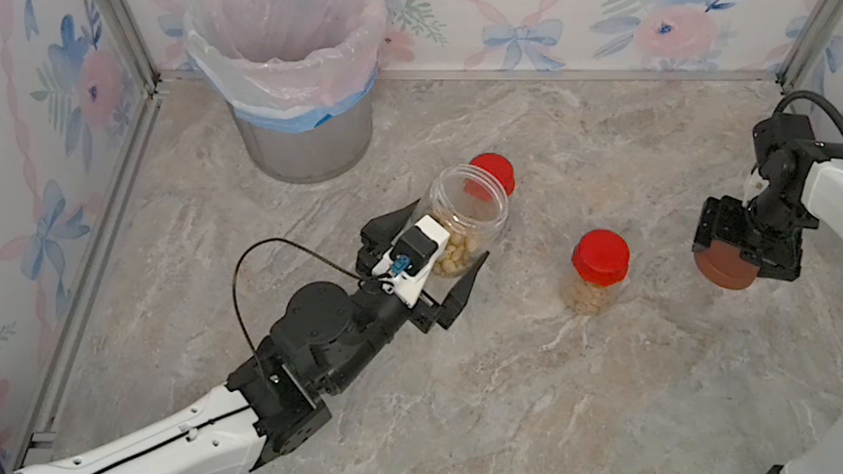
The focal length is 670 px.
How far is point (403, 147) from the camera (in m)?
1.131
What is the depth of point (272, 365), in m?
0.624
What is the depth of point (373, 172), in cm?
109.7
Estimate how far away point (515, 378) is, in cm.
89.0
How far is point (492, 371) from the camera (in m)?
0.892
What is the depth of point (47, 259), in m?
0.957
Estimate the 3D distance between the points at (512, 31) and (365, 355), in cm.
73.1
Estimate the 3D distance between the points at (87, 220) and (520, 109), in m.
0.739
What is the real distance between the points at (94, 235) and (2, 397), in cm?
28.4
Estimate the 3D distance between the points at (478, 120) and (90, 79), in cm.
64.2
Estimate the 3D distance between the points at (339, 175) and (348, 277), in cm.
51.3
